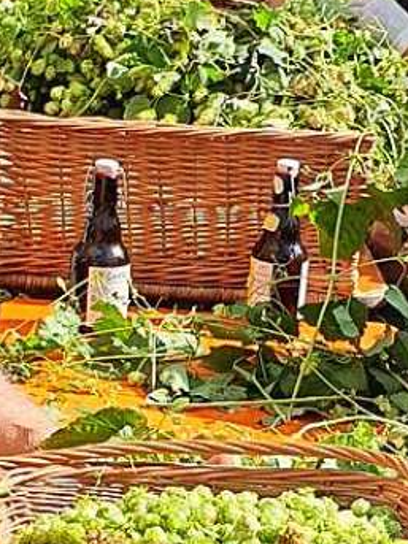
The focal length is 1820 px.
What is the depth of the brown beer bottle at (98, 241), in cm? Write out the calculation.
Edge pixels: (97, 160), (108, 311)
Real span ≈ 27.1 cm
Span in the image = √((108 - 97)² + (311 - 160)²) = 151 px
Depth = focal length × real span / span in the image = 1820 × 27.1 / 151 = 326.6 cm
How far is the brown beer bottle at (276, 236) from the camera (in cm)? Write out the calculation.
Edge pixels: (289, 159), (274, 303)
Real span ≈ 26.3 cm
Span in the image = √((289 - 274)² + (303 - 159)²) = 145 px
Depth = focal length × real span / span in the image = 1820 × 26.3 / 145 = 330.1 cm
